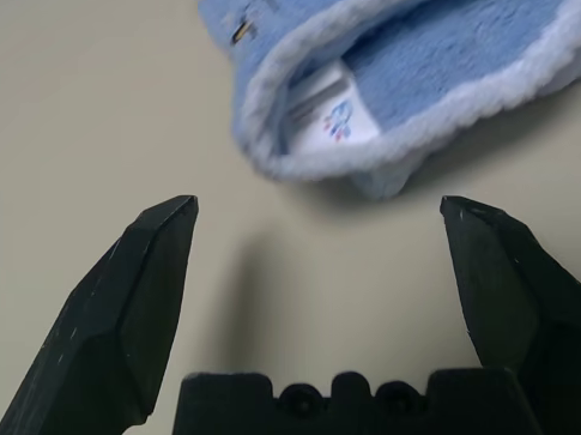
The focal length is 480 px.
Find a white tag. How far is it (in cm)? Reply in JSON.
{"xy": [328, 116], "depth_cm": 13.5}
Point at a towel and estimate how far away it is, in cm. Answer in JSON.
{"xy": [430, 8], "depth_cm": 13.8}
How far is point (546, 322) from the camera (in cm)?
7.6
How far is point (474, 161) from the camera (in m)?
0.163
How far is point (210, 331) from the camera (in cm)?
15.7
